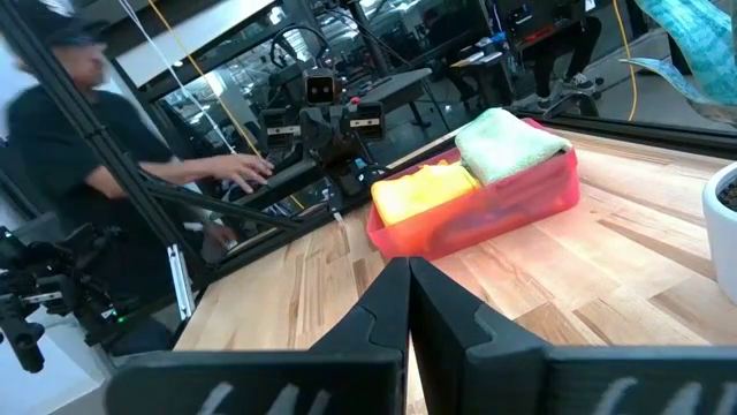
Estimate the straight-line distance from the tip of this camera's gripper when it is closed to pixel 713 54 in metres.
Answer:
0.230

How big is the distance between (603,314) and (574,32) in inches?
117.36

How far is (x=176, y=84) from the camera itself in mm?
3588

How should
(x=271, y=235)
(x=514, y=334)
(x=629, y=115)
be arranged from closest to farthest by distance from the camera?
(x=514, y=334) → (x=271, y=235) → (x=629, y=115)

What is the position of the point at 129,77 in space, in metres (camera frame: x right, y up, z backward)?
(-2.322, 1.244, -3.490)

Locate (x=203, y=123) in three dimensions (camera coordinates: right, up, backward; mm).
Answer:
(-1720, 856, -3719)

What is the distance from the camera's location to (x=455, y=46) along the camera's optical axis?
362.9cm

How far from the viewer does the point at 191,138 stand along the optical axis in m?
3.731

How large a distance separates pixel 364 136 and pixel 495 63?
2.466 metres

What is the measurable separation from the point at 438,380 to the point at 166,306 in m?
0.848

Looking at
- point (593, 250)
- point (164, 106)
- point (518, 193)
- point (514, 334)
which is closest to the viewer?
point (514, 334)

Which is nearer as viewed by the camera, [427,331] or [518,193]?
[427,331]

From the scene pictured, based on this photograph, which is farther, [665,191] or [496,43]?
[496,43]

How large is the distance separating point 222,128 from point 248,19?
1.088 m

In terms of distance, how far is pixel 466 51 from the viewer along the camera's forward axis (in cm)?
322.4

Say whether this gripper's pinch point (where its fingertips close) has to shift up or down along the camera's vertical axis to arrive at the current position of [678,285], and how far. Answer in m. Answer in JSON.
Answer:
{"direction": "down", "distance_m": 0.037}

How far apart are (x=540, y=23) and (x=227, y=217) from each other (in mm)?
2549

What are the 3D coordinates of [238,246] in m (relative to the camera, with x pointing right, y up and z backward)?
(-0.305, -0.083, -0.837)

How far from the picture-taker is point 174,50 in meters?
3.518

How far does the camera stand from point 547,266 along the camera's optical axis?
354 millimetres

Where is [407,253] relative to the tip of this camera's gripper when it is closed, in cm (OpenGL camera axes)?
(2.9, -3.5, -34.3)

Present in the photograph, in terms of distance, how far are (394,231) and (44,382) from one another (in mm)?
3416

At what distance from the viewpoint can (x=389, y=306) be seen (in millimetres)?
73

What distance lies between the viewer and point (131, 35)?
345.7 centimetres

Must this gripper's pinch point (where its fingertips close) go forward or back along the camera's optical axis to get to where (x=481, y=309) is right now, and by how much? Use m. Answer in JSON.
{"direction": "back", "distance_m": 0.038}

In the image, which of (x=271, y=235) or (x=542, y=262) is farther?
(x=271, y=235)

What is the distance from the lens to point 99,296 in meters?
0.771
